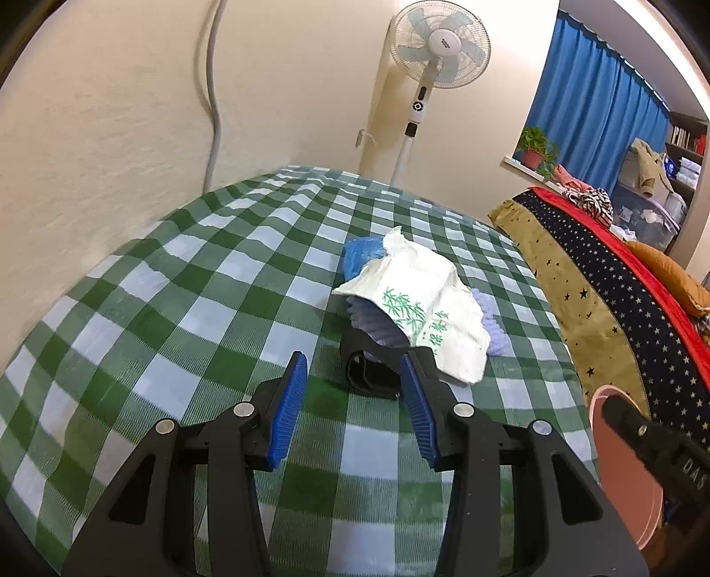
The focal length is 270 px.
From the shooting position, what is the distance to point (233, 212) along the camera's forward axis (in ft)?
0.89

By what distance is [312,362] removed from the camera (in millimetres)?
168

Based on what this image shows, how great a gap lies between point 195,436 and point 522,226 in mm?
1046

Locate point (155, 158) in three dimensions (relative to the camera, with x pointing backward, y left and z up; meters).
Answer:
(-0.183, 0.186, 0.123)

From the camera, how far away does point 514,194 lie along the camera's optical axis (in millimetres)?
1324

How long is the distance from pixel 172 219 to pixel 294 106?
337 millimetres

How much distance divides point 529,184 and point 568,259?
1.00m

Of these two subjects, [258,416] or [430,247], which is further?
[430,247]

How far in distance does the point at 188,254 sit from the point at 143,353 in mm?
102

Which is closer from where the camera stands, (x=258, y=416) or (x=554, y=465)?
(x=554, y=465)

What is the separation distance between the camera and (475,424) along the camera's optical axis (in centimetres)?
6.9

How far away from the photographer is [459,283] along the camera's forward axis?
24.1 cm

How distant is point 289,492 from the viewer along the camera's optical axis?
0.10m

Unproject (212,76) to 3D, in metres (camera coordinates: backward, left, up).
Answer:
(-0.185, 0.145, 0.217)

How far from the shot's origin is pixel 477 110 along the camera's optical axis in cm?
108.9

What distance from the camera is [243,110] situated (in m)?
0.28

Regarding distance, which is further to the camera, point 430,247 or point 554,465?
point 430,247

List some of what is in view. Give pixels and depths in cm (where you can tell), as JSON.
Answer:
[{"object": "pink bin", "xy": [629, 465]}, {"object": "green-and-white checked tabletop", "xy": [186, 284], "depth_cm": 17.7}, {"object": "blue plastic bag", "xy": [362, 255], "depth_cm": 23.1}]
